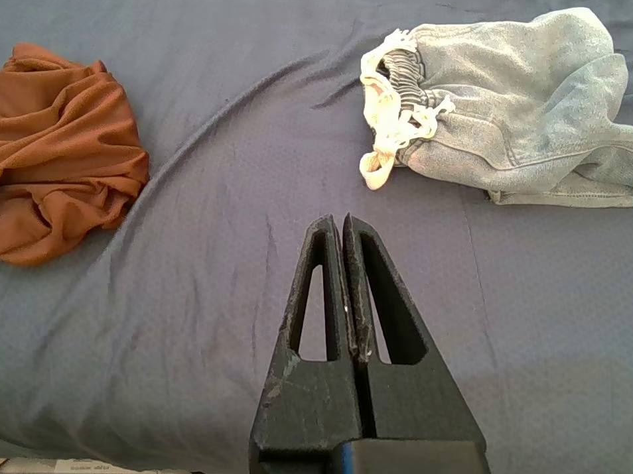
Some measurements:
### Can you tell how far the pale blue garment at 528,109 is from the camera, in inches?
14.0 in.

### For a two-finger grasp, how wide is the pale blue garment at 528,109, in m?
0.200 m.

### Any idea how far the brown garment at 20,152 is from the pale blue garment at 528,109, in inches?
17.7 in.

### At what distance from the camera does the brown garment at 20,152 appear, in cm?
38.2 cm.

